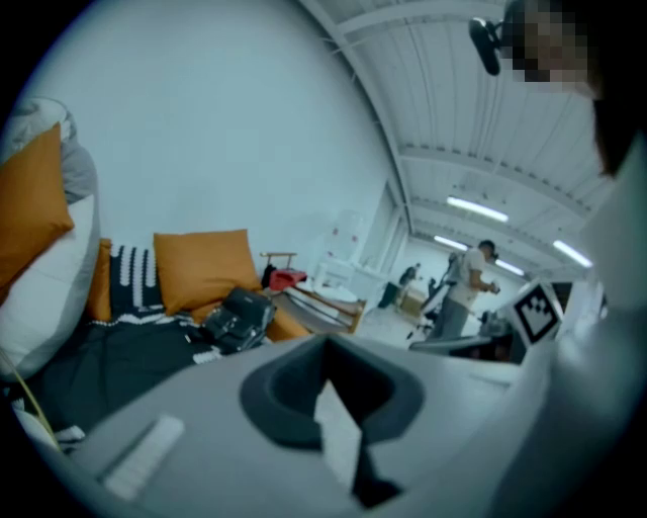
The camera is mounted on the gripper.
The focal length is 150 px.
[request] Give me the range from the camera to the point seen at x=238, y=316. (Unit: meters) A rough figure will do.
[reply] 0.61
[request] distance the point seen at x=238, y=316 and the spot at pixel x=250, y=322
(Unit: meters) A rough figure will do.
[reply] 0.06
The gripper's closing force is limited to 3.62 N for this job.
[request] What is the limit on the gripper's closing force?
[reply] The closing force is limited to 3.62 N.
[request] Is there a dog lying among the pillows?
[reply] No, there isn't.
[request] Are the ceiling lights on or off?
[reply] The ceiling lights are on.
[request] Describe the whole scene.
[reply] A wide, round-edged view shows a large indoor room with pale walls and a ridged white ceiling with bright strip lights. On the left are orange and white pillows and a dark cover with a black bag on it, with a wooden-framed chair further back. People are on the right, one close to the camera with a blurred-out face and another standing in the background.
